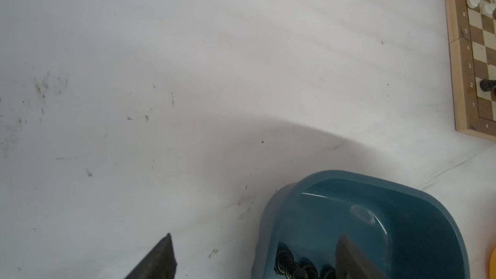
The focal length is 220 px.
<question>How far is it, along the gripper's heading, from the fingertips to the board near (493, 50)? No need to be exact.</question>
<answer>26 cm</answer>
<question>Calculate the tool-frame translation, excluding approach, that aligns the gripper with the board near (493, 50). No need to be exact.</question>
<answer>Right 34 cm and up 4 cm</answer>
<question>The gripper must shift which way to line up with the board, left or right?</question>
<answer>Right</answer>
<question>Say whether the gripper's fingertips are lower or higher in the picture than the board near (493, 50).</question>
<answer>Lower</answer>
